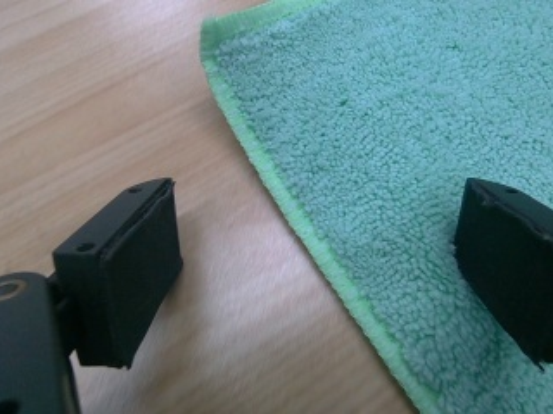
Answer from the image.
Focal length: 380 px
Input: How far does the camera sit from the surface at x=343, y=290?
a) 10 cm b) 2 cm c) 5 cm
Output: a) 10 cm
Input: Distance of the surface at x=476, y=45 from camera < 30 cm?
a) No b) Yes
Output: b) Yes
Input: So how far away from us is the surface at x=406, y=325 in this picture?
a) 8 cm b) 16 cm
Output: a) 8 cm
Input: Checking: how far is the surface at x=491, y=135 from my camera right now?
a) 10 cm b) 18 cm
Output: a) 10 cm
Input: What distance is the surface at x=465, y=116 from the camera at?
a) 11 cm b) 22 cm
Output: a) 11 cm
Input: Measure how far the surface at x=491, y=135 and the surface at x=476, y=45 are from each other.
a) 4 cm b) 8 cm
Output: a) 4 cm
